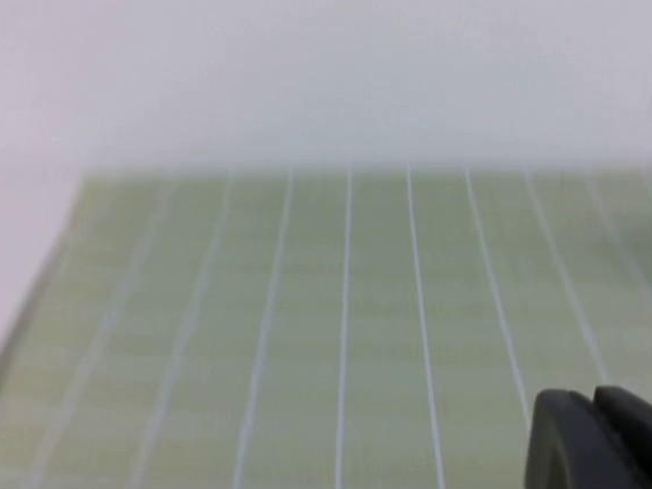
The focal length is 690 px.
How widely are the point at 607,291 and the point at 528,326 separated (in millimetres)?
72

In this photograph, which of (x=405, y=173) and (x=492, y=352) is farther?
(x=405, y=173)

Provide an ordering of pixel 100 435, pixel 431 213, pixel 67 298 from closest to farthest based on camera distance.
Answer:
1. pixel 100 435
2. pixel 67 298
3. pixel 431 213

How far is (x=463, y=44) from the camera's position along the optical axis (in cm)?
55.7

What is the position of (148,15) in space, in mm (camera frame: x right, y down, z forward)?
(-137, -177, 546)

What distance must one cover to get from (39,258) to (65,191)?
0.095 meters

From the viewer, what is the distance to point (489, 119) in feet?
1.922

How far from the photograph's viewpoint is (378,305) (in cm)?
43.8

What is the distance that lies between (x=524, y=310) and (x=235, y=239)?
0.663ft

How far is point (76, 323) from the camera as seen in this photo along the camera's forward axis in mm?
411

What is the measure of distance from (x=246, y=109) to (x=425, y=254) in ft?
0.661

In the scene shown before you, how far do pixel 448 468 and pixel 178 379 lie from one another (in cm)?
14.9

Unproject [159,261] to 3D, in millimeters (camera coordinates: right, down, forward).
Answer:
(-112, 12, 469)

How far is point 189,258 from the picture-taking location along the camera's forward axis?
473mm

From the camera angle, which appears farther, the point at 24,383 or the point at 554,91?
the point at 554,91

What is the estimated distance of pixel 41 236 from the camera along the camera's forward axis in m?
0.490

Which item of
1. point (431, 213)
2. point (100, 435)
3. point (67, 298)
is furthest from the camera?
point (431, 213)

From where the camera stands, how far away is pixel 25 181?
1.832 ft

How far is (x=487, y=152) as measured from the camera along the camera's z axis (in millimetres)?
600

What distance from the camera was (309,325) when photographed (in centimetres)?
41.8

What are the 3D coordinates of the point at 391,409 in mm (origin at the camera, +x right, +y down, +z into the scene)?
(34, 87, 364)

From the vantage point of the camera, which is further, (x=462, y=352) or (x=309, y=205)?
(x=309, y=205)

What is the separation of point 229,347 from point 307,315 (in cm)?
5.4
